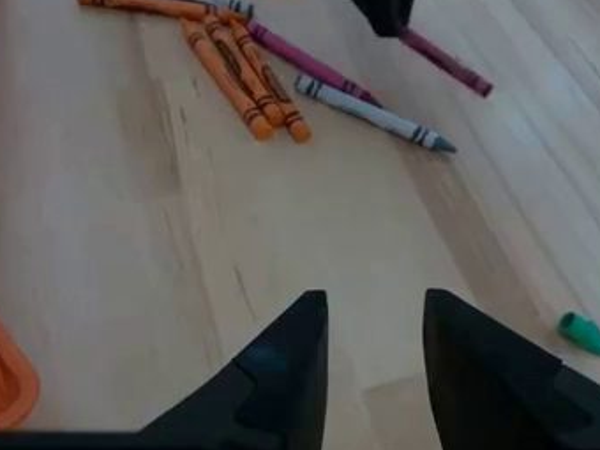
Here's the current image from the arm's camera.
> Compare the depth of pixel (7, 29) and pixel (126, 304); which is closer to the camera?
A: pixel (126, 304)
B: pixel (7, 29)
A
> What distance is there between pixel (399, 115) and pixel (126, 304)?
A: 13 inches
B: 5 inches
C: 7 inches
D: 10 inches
C
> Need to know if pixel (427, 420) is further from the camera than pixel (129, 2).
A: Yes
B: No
B
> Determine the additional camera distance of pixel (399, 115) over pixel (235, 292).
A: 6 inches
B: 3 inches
B
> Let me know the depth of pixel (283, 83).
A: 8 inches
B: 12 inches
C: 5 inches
B
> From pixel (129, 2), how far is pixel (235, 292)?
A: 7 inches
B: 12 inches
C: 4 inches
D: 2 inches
A
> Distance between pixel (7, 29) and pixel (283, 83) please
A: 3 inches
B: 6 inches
B
